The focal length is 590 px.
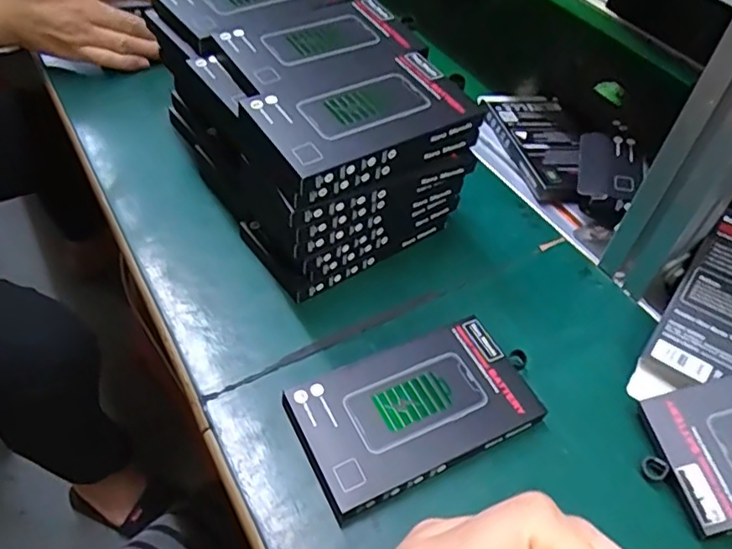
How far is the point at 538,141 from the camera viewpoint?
51.4 centimetres

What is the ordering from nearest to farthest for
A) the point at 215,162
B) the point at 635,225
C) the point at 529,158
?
1. the point at 635,225
2. the point at 215,162
3. the point at 529,158

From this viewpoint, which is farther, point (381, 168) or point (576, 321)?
point (576, 321)

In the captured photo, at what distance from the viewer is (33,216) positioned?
41.22 inches

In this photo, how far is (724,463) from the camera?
1.050ft

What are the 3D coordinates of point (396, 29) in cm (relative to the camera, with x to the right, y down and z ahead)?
(2.2, -18.1, 43.8)

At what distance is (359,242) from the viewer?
39.6 cm

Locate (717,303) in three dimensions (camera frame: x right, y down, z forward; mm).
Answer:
(224, 19, 379)

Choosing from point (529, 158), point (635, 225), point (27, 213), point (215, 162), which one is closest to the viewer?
point (635, 225)

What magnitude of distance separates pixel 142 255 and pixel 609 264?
33.6 centimetres

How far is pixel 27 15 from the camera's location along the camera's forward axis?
56.2 centimetres

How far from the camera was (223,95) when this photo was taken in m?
0.406

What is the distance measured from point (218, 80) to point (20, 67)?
57.0 cm

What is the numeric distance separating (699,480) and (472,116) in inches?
9.59

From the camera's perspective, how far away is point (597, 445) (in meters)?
0.349

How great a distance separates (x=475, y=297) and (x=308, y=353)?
0.404ft

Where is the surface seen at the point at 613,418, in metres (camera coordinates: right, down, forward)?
(0.150, 0.088, 0.360)

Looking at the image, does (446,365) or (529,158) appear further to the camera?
(529,158)

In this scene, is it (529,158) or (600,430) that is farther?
(529,158)

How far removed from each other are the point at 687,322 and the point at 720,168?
99mm

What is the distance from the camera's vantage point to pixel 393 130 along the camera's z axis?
0.354 meters

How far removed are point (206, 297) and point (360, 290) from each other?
0.104 m

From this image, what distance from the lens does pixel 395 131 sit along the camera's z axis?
0.354 meters
